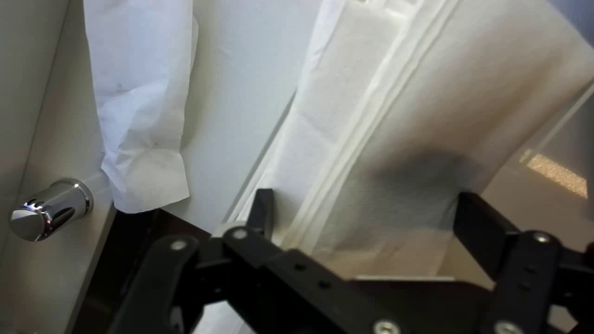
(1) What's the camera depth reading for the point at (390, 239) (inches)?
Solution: 6.1
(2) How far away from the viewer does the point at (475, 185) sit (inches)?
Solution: 6.0
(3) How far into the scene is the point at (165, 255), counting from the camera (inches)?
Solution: 4.0
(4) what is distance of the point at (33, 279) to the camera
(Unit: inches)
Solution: 16.1
